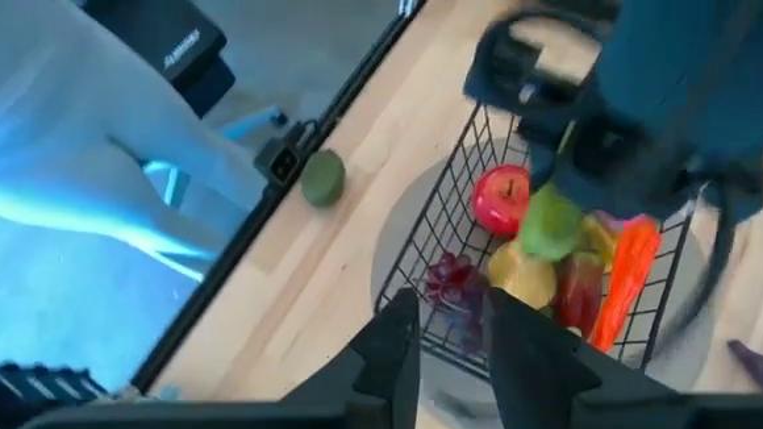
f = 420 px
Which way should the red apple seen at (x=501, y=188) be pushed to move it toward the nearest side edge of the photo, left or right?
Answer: Right
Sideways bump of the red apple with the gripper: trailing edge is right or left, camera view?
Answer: Left
